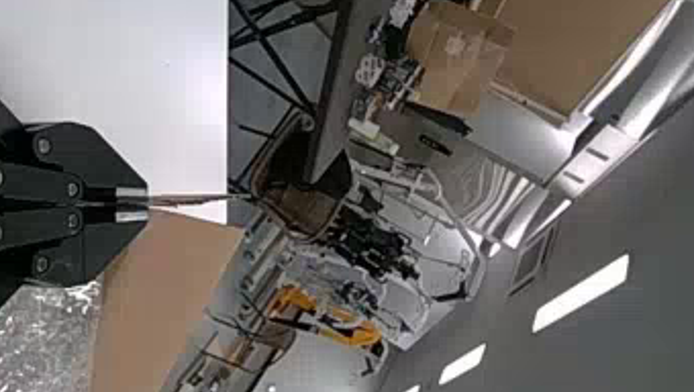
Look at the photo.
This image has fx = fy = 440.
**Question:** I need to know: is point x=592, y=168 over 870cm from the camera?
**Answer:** No.

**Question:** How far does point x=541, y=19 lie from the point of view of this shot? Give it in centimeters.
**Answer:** 296.8cm.

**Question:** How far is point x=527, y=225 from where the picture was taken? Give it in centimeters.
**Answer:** 488.7cm.

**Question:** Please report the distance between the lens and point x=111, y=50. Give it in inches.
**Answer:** 13.1in.

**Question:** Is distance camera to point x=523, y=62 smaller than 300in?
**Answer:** Yes.

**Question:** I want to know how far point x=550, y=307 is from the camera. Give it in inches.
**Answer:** 165.0in.

